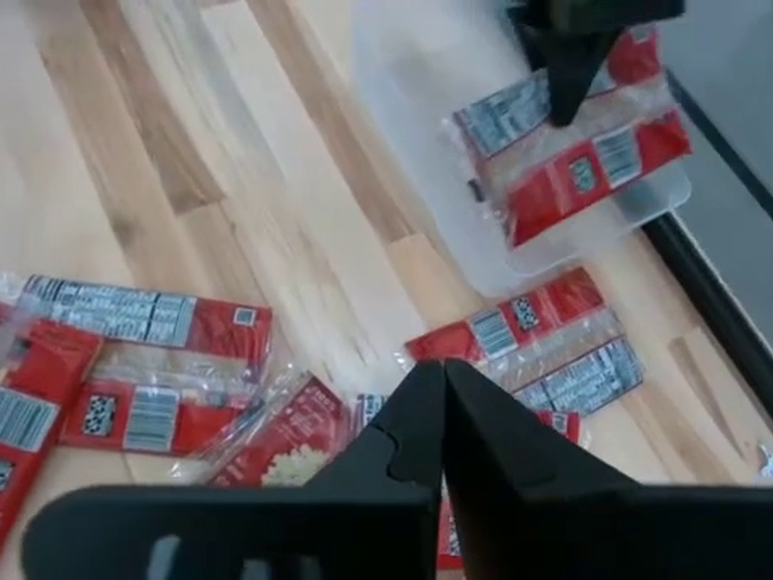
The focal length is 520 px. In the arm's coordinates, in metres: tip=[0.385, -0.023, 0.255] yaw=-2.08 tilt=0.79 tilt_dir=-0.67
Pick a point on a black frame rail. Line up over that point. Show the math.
Black frame rail: pixel (772, 371)
Going straight down, the gripper lands at: (343, 479)
Gap right in the image ≈ 0.351 m
Gap up in the image ≈ 0.087 m
Image right, in the arm's axes = (cos(yaw), sin(yaw)) = (cos(-2.08), sin(-2.08)) = (-0.487, -0.873)
Image up, in the arm's axes = (-sin(yaw), cos(yaw)) = (0.873, -0.487)
Move = gap right · image right + gap up · image up = 0.351 · (-0.487, -0.873) + 0.087 · (0.873, -0.487) = (-0.095, -0.349) m
Goal = tip + move = (0.385, -0.023) + (-0.095, -0.349) = (0.290, -0.372) m
Distance to move = √((-0.095)² + (-0.349)²) = 0.362 m
Lined up to begin with (within 0.02 m)? 0.362 ≥ 0.02, so no
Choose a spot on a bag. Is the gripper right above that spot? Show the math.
Bag: pixel (596, 161)
Going straight down, the gripper lands at: (343, 479)
Gap right in the image ≈ 0.155 m
Gap up in the image ≈ 0.196 m
Image right, in the arm's axes = (cos(yaw), sin(yaw)) = (cos(-2.08), sin(-2.08)) = (-0.487, -0.873)
Image up, in the arm's axes = (-sin(yaw), cos(yaw)) = (0.873, -0.487)
Move = gap right · image right + gap up · image up = 0.155 · (-0.487, -0.873) + 0.196 · (0.873, -0.487) = (0.096, -0.231) m
Goal = tip + move = (0.385, -0.023) + (0.096, -0.231) = (0.481, -0.254) m
Distance to move = √(0.096² + (-0.231)²) = 0.250 m
Lined up (within 0.02 m)? 0.250 ≥ 0.02, so no
